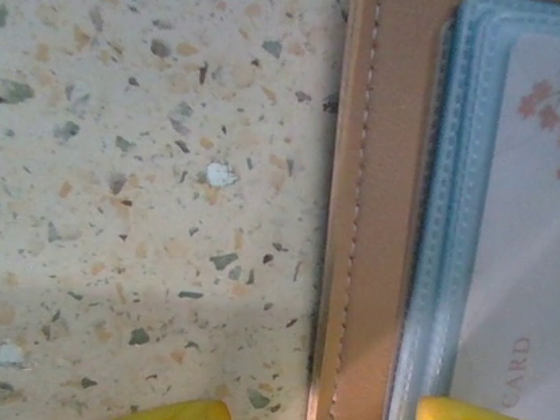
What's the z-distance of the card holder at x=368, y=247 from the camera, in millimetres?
84
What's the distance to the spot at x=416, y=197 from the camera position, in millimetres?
83
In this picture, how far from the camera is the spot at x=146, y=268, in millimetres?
81
